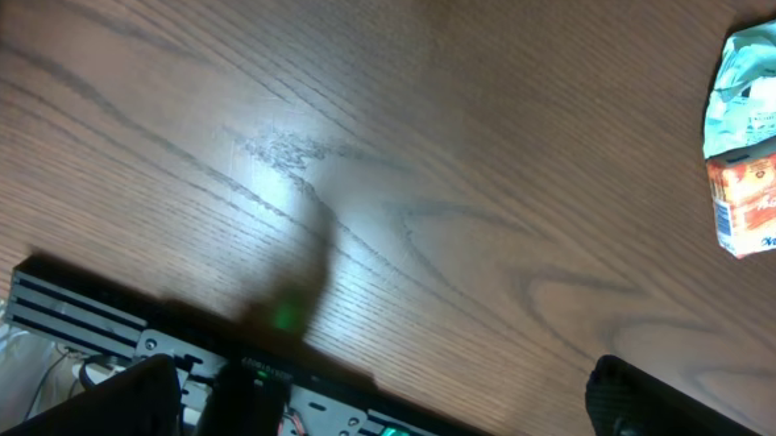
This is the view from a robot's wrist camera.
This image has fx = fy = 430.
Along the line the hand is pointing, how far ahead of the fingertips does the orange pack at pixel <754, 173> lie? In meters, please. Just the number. 0.191
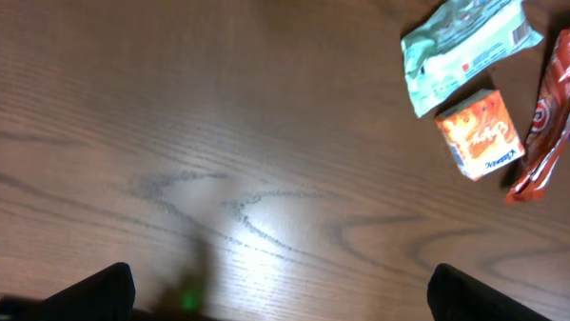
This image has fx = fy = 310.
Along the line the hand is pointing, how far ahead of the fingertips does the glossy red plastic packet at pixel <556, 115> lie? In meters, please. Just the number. 0.213
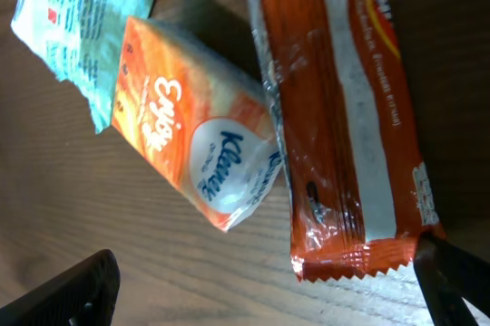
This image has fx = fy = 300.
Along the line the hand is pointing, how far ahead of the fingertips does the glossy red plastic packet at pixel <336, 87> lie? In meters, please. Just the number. 0.009
